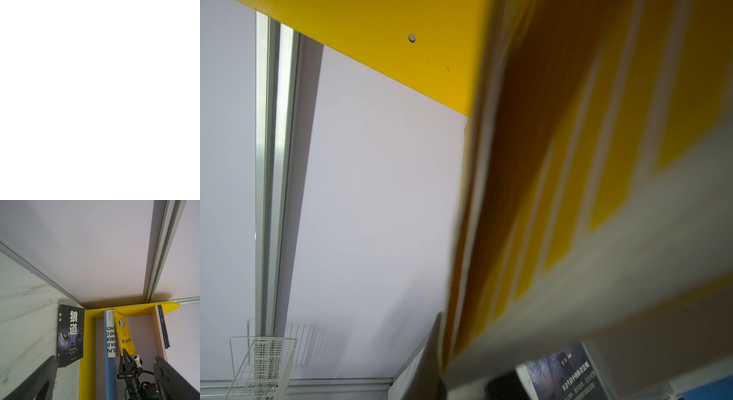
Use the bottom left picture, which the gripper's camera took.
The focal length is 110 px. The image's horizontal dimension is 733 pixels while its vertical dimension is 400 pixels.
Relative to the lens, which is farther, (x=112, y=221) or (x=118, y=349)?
(x=118, y=349)

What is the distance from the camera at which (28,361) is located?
318 mm

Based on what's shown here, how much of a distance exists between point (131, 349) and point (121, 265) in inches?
15.96

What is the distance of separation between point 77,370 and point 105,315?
279 millimetres

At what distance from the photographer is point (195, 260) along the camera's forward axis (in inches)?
14.03

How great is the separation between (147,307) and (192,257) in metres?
0.301

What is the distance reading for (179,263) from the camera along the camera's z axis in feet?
1.216

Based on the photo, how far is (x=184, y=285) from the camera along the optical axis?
519 millimetres

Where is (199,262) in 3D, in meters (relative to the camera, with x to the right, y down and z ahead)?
(0.345, -0.120, 0.366)

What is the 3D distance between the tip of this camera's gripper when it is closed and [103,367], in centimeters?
73.5

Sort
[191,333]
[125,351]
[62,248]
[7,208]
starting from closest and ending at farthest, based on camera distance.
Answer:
[7,208], [62,248], [125,351], [191,333]

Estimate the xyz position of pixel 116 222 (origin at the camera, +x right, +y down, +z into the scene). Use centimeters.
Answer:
(3.8, -16.2, 24.6)

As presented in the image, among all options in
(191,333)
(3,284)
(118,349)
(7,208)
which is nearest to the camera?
(7,208)

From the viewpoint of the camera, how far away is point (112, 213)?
230 millimetres

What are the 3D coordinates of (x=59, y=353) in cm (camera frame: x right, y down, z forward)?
(-13.9, 17.5, 40.7)

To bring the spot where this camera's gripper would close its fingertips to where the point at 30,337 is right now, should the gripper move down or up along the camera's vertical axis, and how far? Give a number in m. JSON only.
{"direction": "down", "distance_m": 0.050}

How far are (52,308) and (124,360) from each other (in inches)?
14.05

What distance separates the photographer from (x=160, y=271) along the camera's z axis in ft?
1.189

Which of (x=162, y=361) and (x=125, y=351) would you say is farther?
(x=125, y=351)

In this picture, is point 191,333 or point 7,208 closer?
point 7,208

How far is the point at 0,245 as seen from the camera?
0.960 feet

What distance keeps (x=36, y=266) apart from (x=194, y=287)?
0.707 m

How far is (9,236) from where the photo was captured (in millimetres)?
288

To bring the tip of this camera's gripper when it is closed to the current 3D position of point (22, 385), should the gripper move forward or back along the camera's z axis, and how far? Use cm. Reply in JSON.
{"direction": "back", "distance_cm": 2.7}

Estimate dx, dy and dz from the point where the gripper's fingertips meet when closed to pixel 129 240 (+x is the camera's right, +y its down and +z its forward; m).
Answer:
(0.073, -0.196, 0.197)

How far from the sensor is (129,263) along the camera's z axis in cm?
37.2

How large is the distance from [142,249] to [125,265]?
8.0cm
